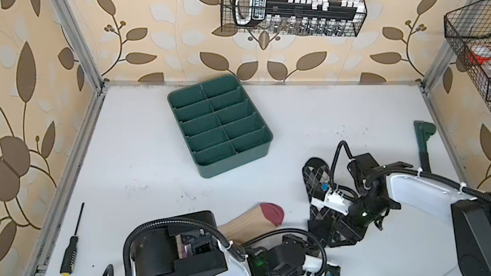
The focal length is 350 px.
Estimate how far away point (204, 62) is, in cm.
120.4
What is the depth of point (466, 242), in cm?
47.7
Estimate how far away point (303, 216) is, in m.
0.911
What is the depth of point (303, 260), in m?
0.679
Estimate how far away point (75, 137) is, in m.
1.146
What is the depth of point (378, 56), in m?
1.171
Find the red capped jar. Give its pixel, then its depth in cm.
(480, 54), 82.1 cm
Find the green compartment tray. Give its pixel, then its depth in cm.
(223, 125), 102.8 cm
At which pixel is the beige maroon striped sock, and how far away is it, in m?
(261, 218), 0.901 m
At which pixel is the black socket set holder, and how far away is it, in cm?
(252, 4), 84.9 cm
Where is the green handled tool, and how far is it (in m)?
(424, 130), 1.071 m
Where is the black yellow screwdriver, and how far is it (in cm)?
(69, 256), 83.3 cm
